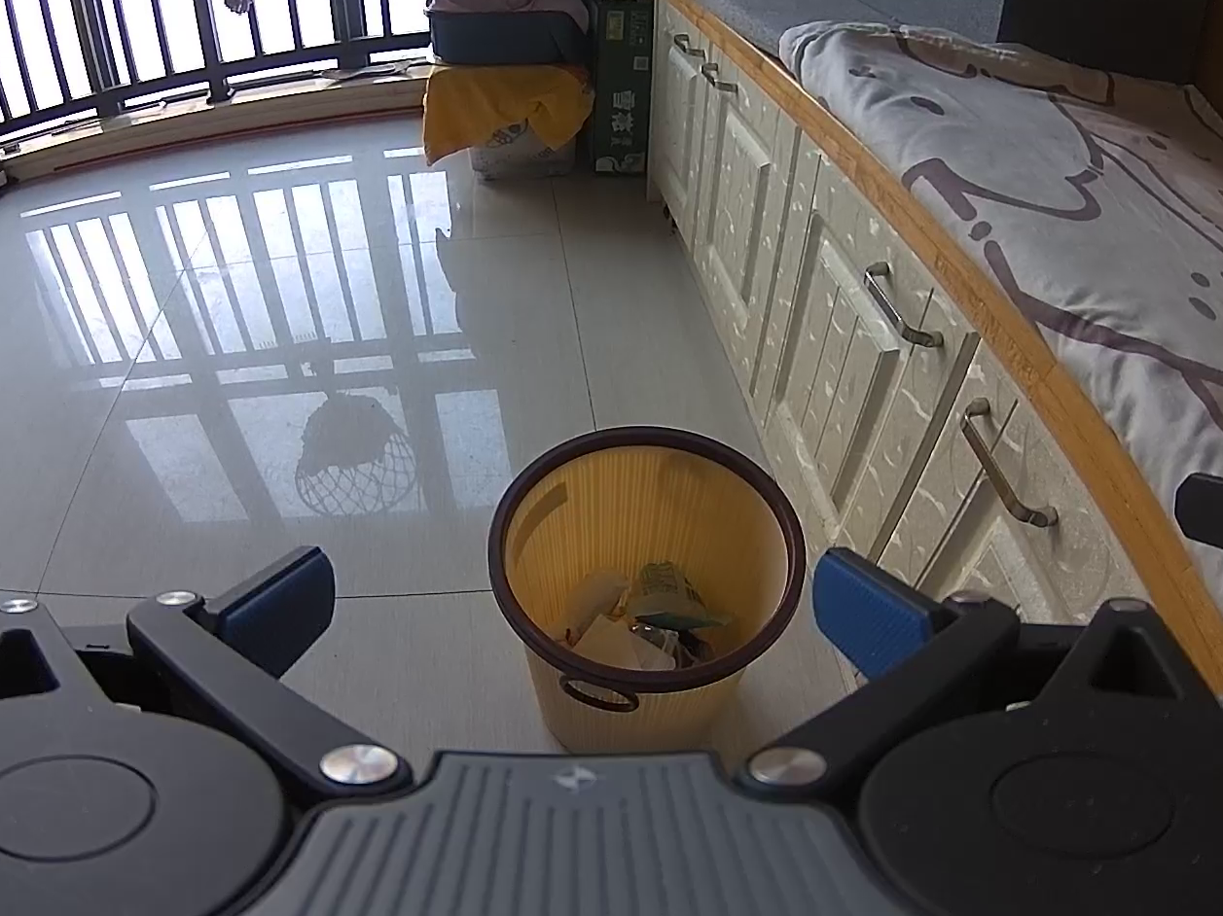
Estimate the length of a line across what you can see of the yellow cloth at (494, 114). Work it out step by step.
Real size ≈ 33.4 cm
Endpoints: (424, 114), (589, 114)
Size in pixels = 589 − 424 = 165 px
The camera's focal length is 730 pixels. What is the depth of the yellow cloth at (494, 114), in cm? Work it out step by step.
Distance = focal length × real size ÷ size in pixels = 730 × 33.4 ÷ 165 = 147.8 cm
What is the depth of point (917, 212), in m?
0.435
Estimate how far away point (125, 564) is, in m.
0.811
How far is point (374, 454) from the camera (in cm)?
97.1
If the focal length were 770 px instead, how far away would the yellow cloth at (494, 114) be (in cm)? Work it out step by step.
Distance = focal length × real size ÷ size in pixels = 770 × 33.4 ÷ 165 = 155.9 cm
